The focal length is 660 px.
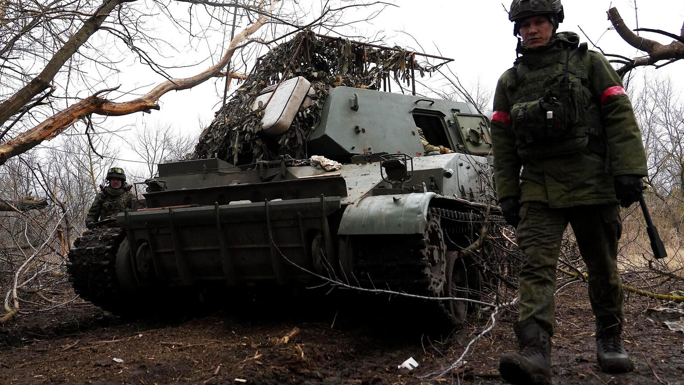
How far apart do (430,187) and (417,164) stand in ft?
1.29

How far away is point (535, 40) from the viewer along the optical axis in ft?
12.2

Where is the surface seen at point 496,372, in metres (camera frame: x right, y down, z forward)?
(0.90, 1.05, 3.82)

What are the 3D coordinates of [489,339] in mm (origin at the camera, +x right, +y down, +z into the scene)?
(1084, 1085, 4821)

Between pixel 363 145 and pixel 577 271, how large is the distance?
236 centimetres

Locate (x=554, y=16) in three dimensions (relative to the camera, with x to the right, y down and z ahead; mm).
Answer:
(1204, -998, 3703)

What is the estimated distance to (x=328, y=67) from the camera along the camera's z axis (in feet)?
28.1

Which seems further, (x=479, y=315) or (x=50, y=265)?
(x=50, y=265)

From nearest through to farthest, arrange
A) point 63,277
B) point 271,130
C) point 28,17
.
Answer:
point 28,17, point 271,130, point 63,277

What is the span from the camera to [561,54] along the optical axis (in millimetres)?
3687

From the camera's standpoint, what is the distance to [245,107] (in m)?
7.46

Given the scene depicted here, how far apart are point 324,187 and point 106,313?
11.6 ft

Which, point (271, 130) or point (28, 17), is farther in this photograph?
point (271, 130)

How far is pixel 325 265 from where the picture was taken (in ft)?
16.3

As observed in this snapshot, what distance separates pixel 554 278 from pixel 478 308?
2.40m

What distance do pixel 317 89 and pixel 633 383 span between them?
456cm

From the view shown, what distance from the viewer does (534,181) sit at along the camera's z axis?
364 centimetres

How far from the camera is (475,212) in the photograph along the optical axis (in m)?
6.00

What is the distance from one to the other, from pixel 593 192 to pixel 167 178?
13.2ft

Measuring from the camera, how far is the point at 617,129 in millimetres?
3516

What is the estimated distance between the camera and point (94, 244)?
623 cm

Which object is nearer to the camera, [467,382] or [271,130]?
[467,382]

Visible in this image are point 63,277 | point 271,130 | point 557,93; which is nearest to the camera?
point 557,93
